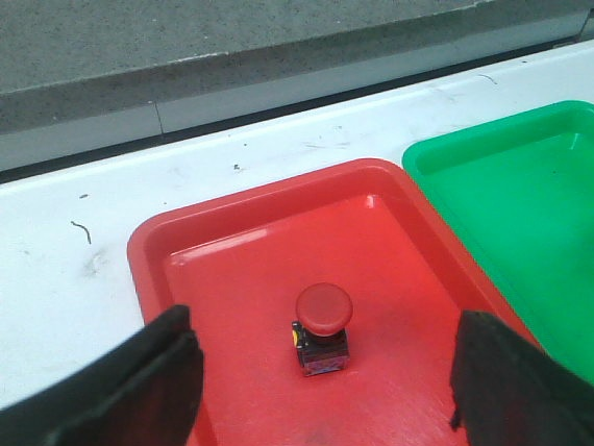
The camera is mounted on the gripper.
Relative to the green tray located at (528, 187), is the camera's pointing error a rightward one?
no
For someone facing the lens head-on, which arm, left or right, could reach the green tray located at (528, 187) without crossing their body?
left
